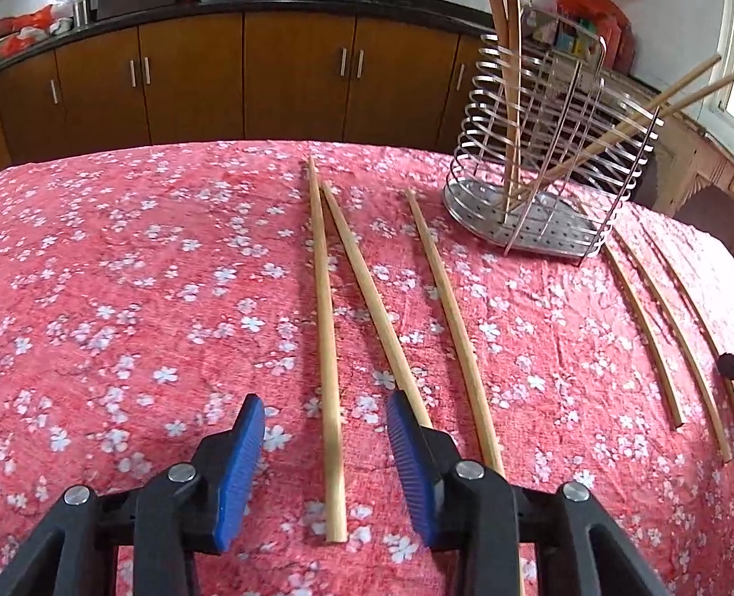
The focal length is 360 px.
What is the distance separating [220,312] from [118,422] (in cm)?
7.1

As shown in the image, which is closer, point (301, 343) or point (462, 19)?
point (301, 343)

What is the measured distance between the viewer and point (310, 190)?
24.2 cm

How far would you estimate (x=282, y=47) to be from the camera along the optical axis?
39.05 inches

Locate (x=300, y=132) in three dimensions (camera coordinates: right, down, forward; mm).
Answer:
(-236, -620, 1250)

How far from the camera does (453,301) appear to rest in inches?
7.34

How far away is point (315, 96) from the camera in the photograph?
1.148 m

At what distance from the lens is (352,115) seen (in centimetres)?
123.0

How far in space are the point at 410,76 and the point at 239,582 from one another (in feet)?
4.572

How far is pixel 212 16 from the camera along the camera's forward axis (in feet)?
2.788

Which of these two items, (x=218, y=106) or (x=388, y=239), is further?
(x=218, y=106)

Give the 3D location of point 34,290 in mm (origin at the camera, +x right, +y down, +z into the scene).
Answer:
(-193, -7, 147)

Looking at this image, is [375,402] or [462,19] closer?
[375,402]

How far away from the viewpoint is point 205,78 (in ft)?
3.310

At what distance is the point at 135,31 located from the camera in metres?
0.798

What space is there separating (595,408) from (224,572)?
0.185 meters

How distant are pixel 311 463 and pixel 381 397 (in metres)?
0.041
